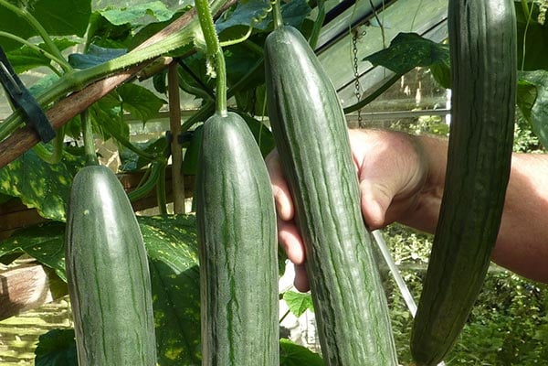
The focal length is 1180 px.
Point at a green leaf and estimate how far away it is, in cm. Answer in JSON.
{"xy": [411, 54], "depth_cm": 124.2}
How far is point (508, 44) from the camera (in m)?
0.952
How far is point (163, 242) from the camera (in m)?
1.135
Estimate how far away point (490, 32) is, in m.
0.943
